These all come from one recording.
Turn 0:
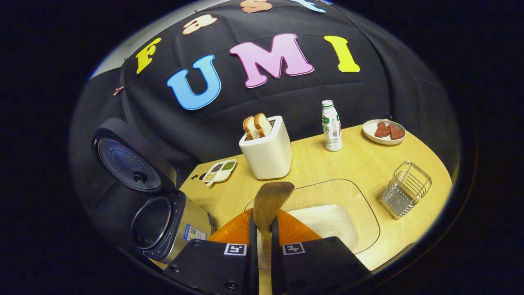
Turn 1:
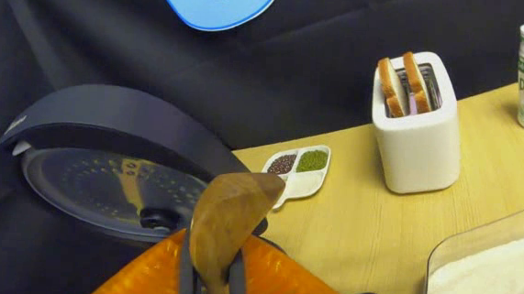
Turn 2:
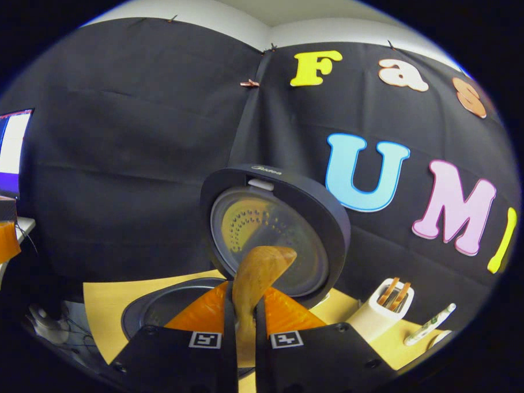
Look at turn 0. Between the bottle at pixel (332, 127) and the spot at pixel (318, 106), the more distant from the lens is the spot at pixel (318, 106).
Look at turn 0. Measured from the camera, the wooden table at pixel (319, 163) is 43.3 cm away.
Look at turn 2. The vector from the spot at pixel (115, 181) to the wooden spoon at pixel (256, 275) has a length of 96.0 cm.
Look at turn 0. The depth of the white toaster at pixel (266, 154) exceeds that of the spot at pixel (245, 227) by 29.1 cm.
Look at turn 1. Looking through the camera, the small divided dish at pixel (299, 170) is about 60.9 cm away.
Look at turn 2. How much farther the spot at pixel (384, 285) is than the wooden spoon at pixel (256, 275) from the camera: 31.0 cm.
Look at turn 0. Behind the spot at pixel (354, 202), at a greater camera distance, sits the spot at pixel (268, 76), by 31.1 cm.
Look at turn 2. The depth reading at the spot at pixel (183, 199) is 100.5 cm.
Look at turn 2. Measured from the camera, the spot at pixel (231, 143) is 102.9 cm away.
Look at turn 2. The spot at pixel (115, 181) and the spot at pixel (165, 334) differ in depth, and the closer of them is the spot at pixel (165, 334).
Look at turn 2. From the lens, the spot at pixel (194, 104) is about 84.0 cm away.
